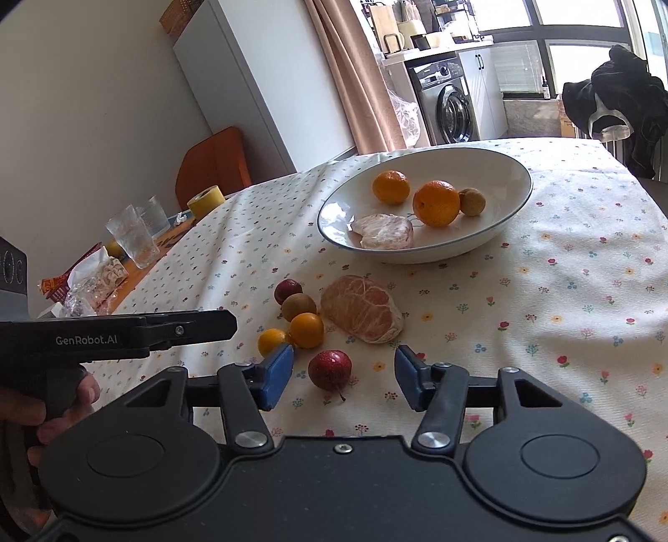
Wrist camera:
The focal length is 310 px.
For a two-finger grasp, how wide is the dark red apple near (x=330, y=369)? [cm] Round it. ~3 cm
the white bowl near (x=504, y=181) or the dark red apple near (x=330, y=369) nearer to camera The dark red apple
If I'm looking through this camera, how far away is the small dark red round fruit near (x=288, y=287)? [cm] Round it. ~26 cm
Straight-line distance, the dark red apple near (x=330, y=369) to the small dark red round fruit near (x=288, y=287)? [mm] ~102 mm
